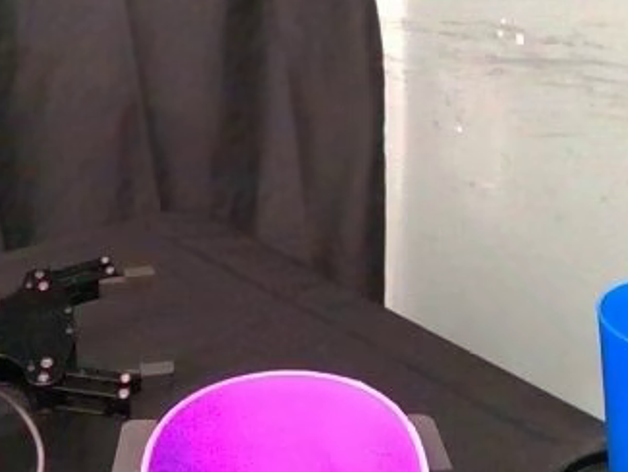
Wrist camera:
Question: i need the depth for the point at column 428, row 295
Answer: Approximately 107.7 cm.

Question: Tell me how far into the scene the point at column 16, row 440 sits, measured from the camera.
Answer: Depth: 50.7 cm.

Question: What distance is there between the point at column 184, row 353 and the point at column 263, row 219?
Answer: Around 41.0 cm.

